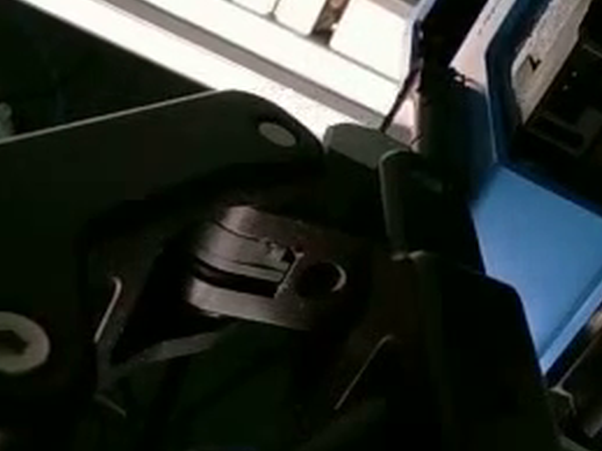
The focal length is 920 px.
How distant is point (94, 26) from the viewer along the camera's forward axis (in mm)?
365

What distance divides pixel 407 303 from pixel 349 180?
0.098 ft

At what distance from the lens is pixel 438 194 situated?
4.58 inches

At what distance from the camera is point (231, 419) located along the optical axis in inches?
59.89

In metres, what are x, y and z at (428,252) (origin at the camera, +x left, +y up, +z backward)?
(-0.014, -0.003, -0.097)

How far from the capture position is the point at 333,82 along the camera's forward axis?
1.193 ft

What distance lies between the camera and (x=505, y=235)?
4.78 inches

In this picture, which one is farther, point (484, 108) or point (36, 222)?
point (484, 108)

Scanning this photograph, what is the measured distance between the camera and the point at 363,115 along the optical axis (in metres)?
0.369

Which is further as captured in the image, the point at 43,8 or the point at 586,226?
the point at 43,8

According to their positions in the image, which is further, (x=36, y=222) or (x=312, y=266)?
(x=312, y=266)

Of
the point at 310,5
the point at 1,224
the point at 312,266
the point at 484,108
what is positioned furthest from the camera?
the point at 310,5

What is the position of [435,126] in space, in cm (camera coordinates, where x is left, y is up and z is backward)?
(-2.2, 1.6, -14.6)

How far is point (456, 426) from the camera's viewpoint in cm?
7.6

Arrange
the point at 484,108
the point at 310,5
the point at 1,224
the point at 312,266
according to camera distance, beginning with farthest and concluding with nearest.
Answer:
the point at 310,5, the point at 484,108, the point at 312,266, the point at 1,224

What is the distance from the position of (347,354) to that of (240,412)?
4.726ft

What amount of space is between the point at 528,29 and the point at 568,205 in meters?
0.036

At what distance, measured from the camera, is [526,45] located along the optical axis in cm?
13.9

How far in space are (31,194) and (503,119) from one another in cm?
6.9

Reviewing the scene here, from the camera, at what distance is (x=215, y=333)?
10.7 centimetres

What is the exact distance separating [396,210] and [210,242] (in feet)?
0.072

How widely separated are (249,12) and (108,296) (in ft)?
0.896

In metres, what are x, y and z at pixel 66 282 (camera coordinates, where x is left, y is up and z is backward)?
(0.019, -0.005, -0.080)
